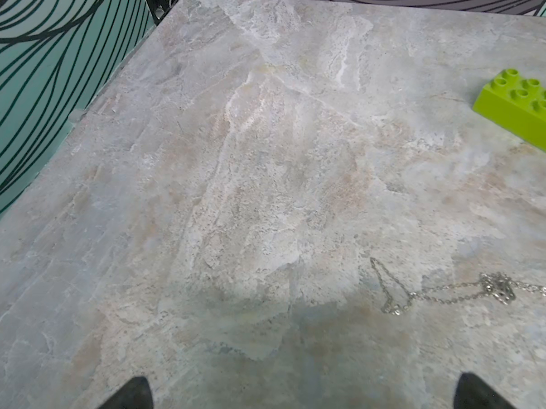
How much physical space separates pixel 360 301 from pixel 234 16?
0.314 meters

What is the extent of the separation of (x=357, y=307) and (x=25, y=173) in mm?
310

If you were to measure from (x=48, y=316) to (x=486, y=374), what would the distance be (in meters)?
0.229

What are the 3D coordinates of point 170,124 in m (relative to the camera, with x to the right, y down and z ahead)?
(-0.081, -0.060, 0.256)

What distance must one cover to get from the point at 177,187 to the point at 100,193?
0.054m

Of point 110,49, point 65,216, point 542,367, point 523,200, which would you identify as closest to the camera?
point 542,367

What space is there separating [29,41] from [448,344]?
15.14 inches

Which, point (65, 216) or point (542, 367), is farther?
point (65, 216)

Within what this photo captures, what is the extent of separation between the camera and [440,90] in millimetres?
243

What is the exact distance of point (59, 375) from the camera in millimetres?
161

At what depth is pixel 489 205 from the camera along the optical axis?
0.593 ft

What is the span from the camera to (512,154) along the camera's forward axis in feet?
0.655

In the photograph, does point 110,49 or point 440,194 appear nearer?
point 440,194

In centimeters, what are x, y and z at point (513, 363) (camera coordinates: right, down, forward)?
(11.6, 7.1, 13.4)

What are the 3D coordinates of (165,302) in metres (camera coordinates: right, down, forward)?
(-0.058, 0.051, 0.174)

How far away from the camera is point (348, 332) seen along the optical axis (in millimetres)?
152

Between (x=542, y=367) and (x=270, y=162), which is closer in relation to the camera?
(x=542, y=367)

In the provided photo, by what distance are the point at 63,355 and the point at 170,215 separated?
0.287 feet

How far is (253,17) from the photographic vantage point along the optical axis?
1.104ft

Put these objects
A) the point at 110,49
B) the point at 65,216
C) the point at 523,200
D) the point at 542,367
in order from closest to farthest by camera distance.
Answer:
the point at 542,367 < the point at 523,200 < the point at 65,216 < the point at 110,49

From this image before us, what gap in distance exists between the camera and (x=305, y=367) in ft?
0.481

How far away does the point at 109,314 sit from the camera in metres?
0.176

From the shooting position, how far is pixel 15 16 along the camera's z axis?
0.905 ft
